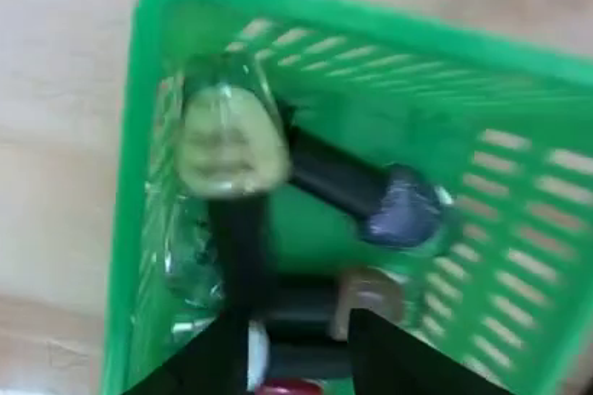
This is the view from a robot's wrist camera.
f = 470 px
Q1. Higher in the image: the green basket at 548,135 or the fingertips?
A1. the green basket at 548,135

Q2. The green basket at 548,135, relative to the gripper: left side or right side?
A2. right

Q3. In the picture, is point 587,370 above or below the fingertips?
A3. below

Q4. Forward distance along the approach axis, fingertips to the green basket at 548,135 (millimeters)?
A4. 27

